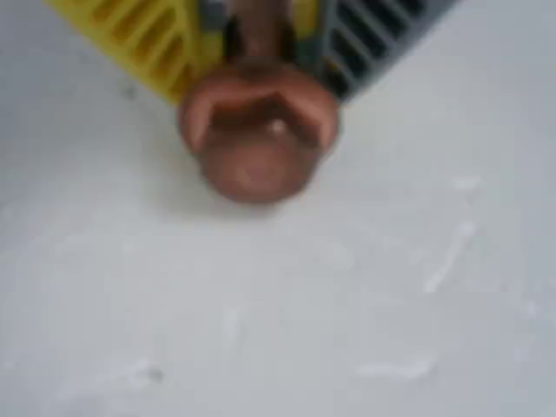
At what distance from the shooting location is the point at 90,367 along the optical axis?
14.4cm

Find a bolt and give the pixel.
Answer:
[259, 138]

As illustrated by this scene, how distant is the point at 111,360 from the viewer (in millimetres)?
143

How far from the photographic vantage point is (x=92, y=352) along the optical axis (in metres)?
0.14
